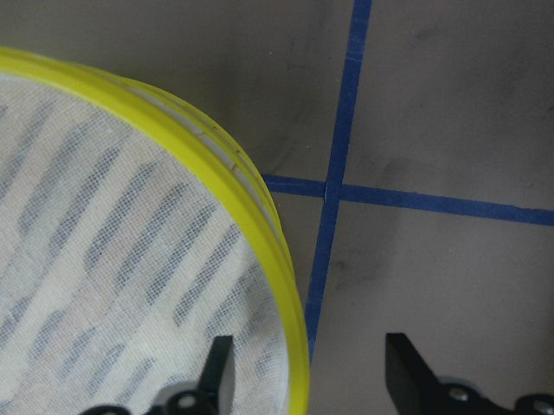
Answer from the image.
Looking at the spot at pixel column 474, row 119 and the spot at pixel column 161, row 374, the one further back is the spot at pixel column 474, row 119.
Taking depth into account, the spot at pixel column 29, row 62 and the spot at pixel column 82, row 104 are two centimetres apart.
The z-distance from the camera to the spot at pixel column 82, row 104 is fifteen centimetres.
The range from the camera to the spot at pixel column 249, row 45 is twenty-three centimetres.
